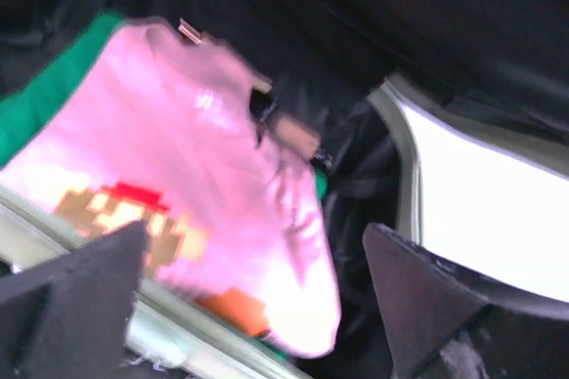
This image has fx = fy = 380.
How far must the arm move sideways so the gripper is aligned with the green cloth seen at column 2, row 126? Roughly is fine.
left: 17 centimeters

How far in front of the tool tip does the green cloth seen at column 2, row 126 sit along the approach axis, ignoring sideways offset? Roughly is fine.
11 centimeters

